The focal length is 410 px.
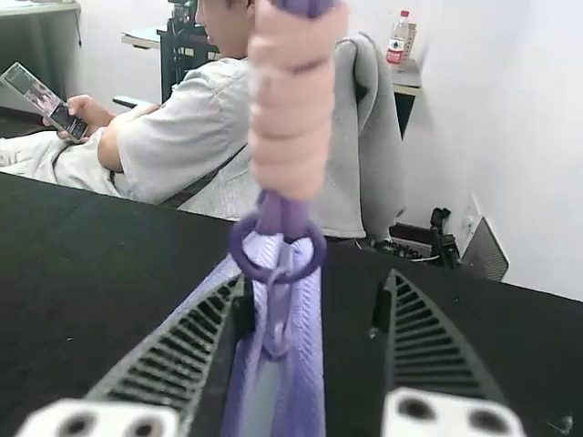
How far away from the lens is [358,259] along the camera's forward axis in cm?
44.6

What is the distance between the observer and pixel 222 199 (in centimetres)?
61.8

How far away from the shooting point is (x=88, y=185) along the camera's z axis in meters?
0.754

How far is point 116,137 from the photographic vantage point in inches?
27.66

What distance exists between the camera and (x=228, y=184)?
0.617 metres

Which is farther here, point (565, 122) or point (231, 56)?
point (565, 122)

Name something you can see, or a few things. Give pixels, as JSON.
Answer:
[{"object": "zipper ring", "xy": [276, 247]}, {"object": "pink strap", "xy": [287, 109]}]

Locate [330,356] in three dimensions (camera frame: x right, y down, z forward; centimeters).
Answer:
(3.6, 11.6, 33.7)

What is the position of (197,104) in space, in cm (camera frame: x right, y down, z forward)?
(-12.9, -15.9, 60.2)

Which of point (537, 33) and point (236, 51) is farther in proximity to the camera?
point (537, 33)

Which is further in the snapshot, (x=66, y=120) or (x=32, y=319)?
(x=66, y=120)

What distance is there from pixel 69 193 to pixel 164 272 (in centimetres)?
19.2

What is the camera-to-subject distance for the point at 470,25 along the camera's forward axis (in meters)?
1.369

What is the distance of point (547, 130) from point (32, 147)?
1.143 meters

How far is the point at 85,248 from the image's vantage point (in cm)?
41.7

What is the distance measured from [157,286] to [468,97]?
1.268 metres

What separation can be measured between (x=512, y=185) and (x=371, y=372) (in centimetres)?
87.9

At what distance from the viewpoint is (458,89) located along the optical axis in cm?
139.8
